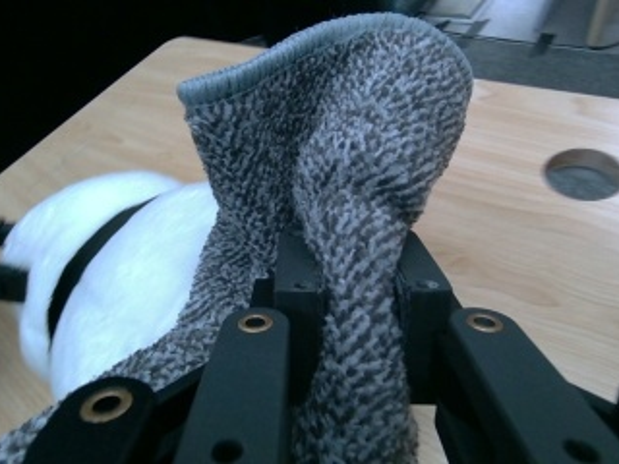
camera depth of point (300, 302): 75 mm.
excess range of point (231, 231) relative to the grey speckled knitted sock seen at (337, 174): 23 mm.
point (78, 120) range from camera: 525 mm.
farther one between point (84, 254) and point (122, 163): Point (122, 163).
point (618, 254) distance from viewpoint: 247 mm.
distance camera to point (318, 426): 74 mm.
